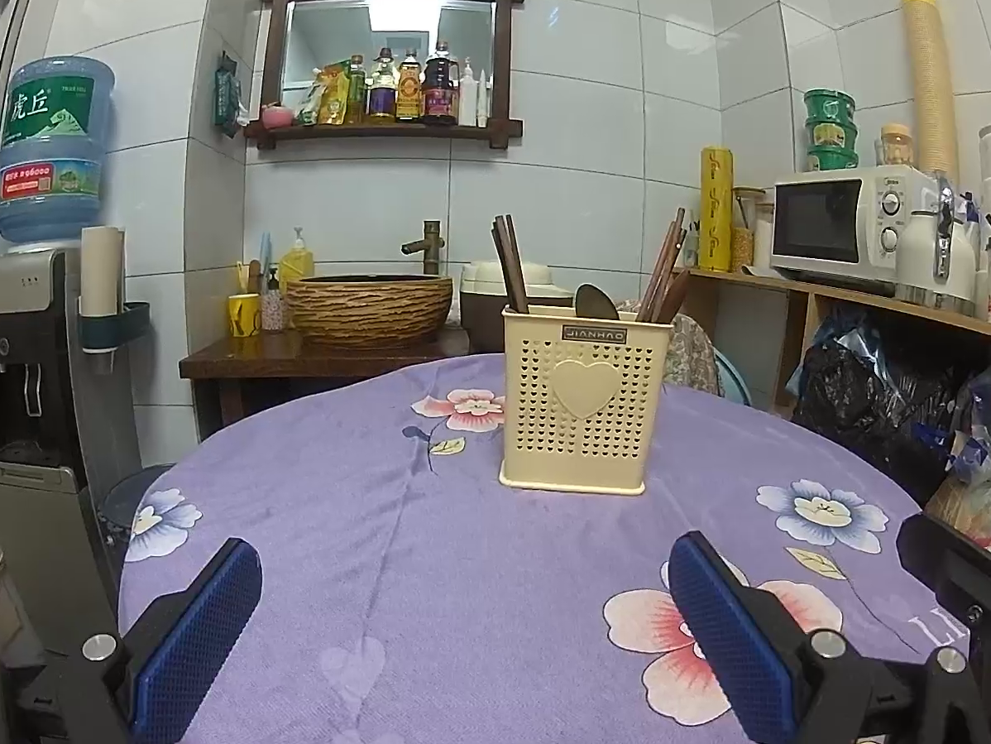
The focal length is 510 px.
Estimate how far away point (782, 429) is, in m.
0.579
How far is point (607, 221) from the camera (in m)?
1.420
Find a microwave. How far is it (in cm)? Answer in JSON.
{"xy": [838, 225], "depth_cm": 84.3}
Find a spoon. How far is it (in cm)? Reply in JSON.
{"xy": [590, 303], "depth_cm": 44.6}
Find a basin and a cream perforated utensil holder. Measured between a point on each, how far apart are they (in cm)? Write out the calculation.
Basin: at (342, 311), depth: about 99.1 cm
Cream perforated utensil holder: at (581, 381), depth: about 41.1 cm
Difference in the image plane: about 37.7 cm
Depth difference = 99.1 - 41.1 = 58.0 cm
Total distance = sqrt(difference in the image plane^2 + depth difference^2) = sqrt(37.7^2 + 58.0^2) = 69.2 cm
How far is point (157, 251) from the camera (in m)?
0.926
